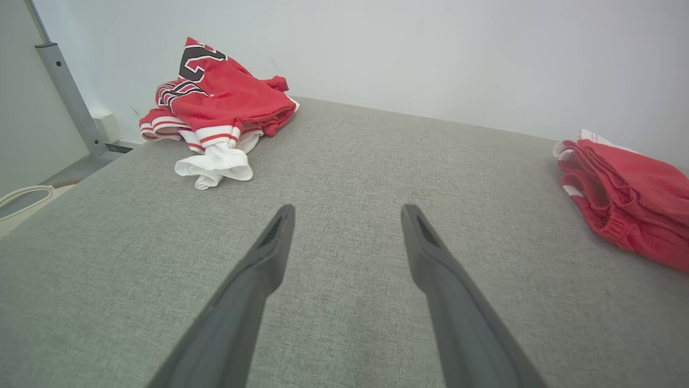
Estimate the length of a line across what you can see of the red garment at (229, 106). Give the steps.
Physical size ~ 15.1 cm
Opposite edges: (171, 81), (278, 127)
Size in pixels = sqrt((278 - 171)**2 + (127 - 81)**2) = 116 px
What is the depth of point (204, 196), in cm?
24.0
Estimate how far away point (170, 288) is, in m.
0.18
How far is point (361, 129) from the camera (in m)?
0.36
